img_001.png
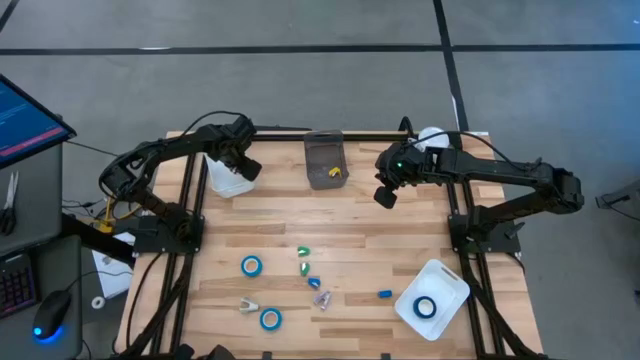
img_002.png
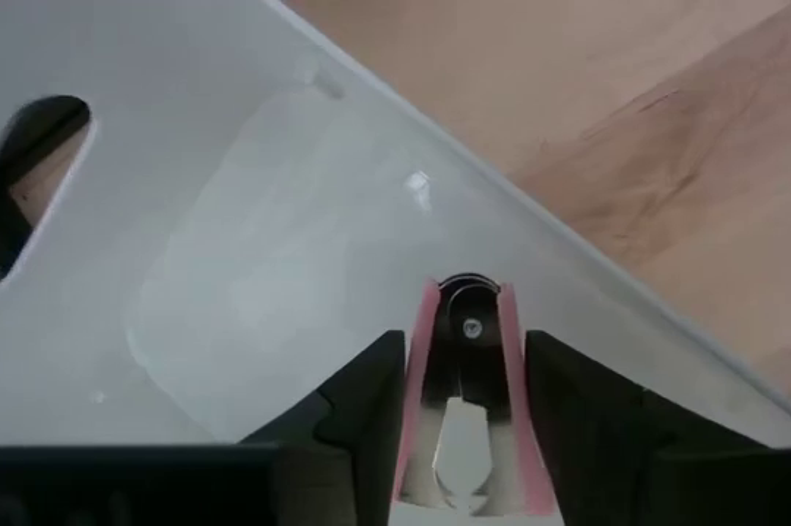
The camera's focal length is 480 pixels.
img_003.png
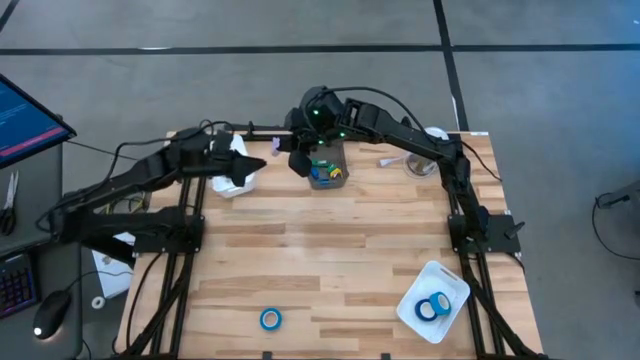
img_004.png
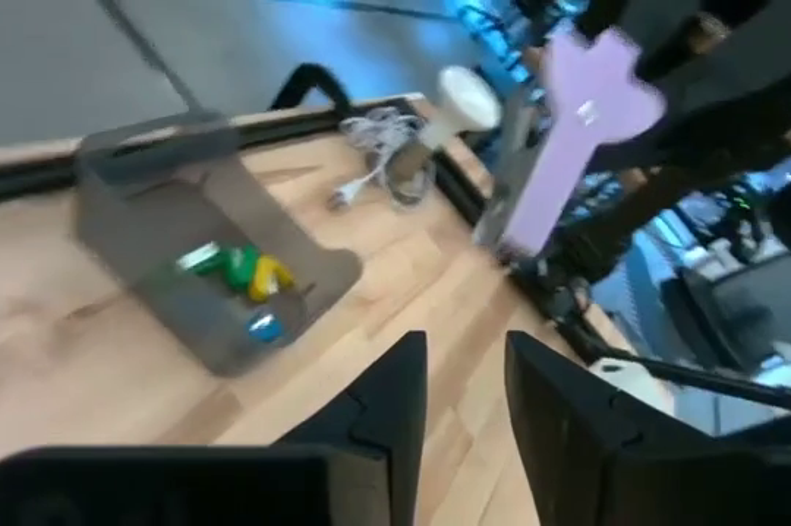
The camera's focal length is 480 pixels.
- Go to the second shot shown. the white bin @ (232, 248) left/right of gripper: Left.
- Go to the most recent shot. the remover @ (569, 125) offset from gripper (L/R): Right: 2.4 centimeters.
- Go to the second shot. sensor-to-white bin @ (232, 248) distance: 15.7 centimeters.
